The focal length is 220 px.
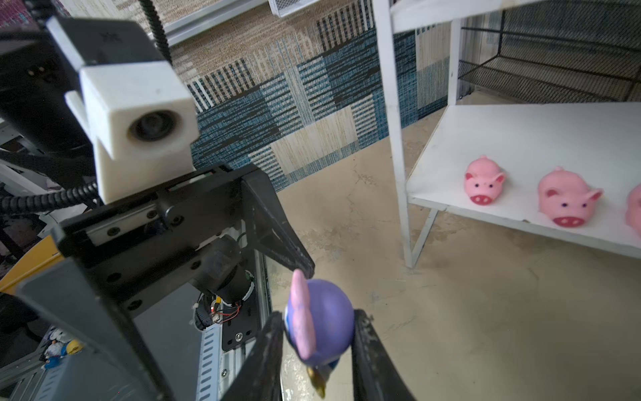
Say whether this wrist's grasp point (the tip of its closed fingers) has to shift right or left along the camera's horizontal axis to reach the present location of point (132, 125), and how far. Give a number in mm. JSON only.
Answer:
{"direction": "left", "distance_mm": 71}

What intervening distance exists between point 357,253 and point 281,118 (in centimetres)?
39.5

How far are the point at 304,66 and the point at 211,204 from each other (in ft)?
1.68

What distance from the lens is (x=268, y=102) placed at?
23.04 inches

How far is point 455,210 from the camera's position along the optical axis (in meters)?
0.24

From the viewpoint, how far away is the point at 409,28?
0.518ft

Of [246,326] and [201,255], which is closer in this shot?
[201,255]

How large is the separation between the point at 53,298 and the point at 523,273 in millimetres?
466

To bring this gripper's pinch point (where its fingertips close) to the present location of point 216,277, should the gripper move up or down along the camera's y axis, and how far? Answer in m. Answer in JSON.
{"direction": "down", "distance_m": 0.070}

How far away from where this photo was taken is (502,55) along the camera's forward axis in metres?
0.56

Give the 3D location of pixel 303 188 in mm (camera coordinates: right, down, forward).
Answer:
(-36, -21, 624)

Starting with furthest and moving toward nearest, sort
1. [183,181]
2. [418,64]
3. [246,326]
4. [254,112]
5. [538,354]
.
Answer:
[418,64] > [254,112] > [246,326] > [538,354] > [183,181]

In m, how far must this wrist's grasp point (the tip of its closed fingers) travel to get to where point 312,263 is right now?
0.06

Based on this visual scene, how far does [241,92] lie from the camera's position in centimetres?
55.5

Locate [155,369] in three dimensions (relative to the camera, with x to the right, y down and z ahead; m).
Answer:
(-0.072, 0.071, 0.100)

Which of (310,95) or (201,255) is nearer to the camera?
(201,255)

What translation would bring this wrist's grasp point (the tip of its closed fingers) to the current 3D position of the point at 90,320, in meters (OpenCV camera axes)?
(-0.095, -0.001, 0.001)

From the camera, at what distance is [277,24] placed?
1.644 ft

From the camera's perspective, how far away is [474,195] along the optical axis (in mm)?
225

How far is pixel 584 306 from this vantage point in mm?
275

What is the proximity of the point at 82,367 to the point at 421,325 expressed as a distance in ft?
2.18

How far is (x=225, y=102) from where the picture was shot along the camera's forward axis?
0.56 m

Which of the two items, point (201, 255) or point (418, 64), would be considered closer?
point (201, 255)

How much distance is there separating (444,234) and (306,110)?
442 mm

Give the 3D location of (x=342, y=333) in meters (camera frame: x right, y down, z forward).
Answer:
(0.009, 0.045, 0.080)

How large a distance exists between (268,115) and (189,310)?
0.47m

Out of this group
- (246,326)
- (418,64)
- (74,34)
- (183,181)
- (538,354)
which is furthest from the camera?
(418,64)
